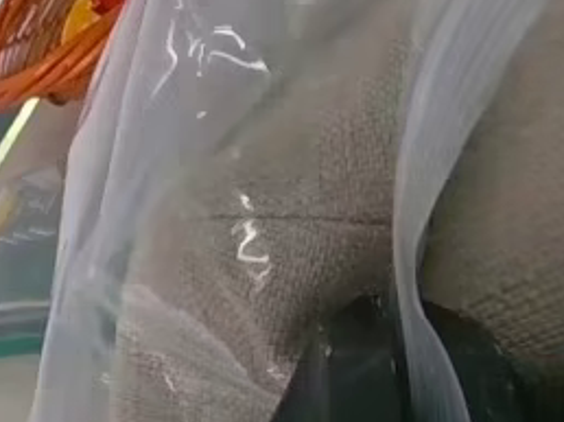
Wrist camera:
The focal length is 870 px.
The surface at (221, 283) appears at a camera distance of 0.112 meters.
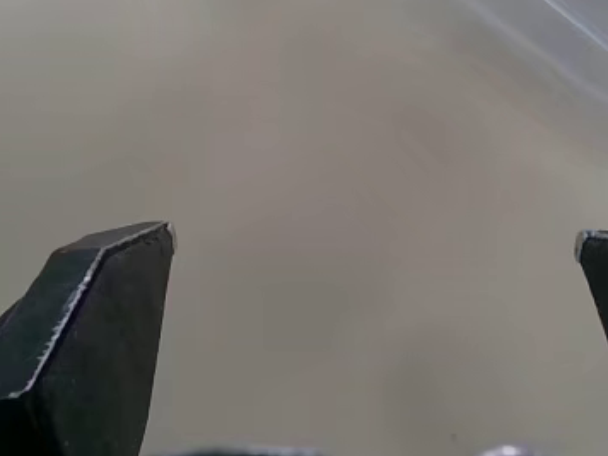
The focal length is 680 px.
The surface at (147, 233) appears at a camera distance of 0.088 meters.
